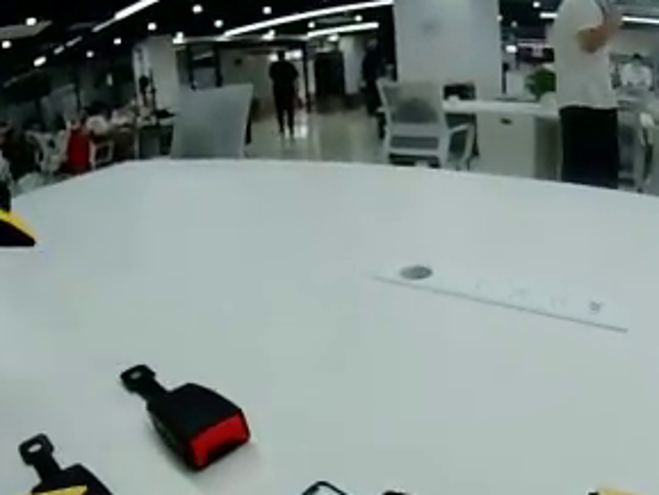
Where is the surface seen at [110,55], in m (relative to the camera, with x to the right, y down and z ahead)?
(-3.253, -2.949, 6.332)

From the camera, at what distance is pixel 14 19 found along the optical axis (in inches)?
199.56

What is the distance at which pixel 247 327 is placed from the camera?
1.640 feet

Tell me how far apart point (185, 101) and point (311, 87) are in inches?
171.14

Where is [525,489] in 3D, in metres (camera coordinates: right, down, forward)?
(0.125, 0.149, 0.258)

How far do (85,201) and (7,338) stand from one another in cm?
88.8

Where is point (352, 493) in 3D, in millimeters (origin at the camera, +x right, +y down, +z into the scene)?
(15, 153, 272)

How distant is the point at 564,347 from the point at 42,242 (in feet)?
3.265

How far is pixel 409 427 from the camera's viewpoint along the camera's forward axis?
329 mm

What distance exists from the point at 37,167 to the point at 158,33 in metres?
2.697

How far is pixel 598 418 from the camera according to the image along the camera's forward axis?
1.016ft

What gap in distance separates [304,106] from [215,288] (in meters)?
5.766

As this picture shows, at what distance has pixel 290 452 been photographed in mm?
314

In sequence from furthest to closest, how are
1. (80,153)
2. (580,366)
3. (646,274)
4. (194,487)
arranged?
1. (80,153)
2. (646,274)
3. (580,366)
4. (194,487)

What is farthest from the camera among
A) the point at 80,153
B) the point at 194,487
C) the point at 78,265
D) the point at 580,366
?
the point at 80,153

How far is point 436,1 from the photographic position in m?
4.967

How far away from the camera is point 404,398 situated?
36.3 centimetres

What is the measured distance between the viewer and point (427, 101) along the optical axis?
9.795 feet

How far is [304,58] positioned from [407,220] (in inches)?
243.37

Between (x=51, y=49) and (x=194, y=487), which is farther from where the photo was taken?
(x=51, y=49)

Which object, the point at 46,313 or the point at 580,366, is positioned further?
the point at 46,313

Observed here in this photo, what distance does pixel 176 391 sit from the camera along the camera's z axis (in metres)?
0.345

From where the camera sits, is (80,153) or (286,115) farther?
(286,115)
